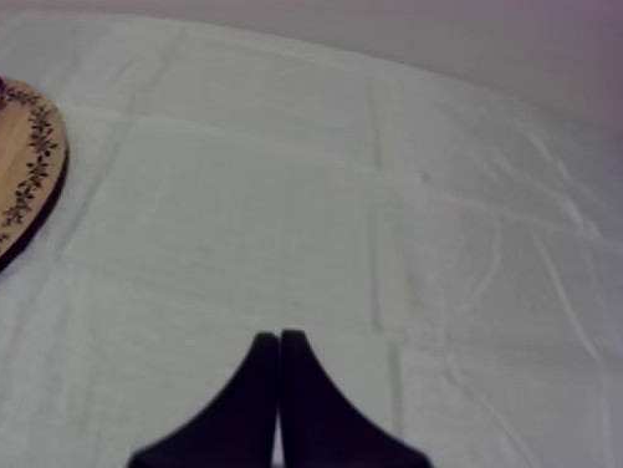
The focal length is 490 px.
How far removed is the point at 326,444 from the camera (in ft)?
0.215

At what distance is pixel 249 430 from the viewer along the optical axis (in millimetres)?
68

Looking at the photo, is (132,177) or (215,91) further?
(215,91)

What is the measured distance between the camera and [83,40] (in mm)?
486

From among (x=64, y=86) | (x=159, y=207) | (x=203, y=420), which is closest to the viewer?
(x=203, y=420)

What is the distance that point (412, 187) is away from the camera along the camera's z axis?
1.458 feet

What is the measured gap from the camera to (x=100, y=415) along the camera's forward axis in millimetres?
234

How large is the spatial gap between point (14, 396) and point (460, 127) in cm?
51.8

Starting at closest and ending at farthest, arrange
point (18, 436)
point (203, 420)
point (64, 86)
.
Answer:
point (203, 420), point (18, 436), point (64, 86)

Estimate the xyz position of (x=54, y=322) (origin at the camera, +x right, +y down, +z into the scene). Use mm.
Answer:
(-155, 54, 259)

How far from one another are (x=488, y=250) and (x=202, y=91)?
315 millimetres

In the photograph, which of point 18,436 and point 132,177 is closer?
point 18,436

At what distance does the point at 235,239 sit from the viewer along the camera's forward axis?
0.346 meters

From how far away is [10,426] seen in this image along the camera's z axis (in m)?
0.211

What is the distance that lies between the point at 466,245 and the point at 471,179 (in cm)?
10.0

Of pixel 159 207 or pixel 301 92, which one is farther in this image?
pixel 301 92

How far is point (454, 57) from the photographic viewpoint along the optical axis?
2.009ft

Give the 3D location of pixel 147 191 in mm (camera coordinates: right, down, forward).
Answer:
(-125, -33, 352)

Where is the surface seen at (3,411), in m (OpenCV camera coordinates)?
(-0.169, 0.098, 0.214)

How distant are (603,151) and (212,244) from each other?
0.605m

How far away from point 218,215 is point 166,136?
102 millimetres

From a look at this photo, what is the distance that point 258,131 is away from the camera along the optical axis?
43.8 centimetres

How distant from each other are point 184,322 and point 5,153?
0.210 metres
